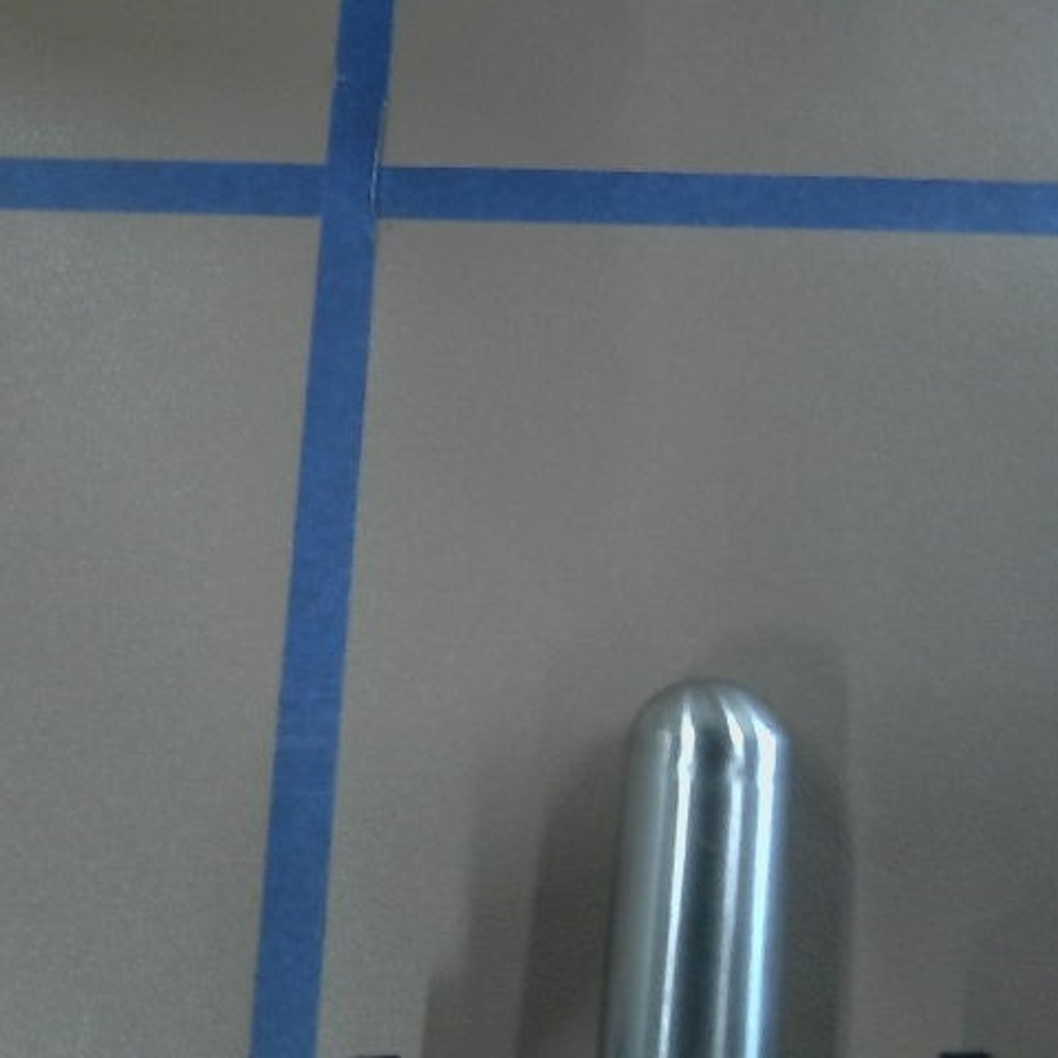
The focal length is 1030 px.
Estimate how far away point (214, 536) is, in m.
0.17
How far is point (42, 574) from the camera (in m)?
0.17
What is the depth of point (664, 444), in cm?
16.8
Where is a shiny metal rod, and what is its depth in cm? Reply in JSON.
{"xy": [695, 946], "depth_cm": 13.9}
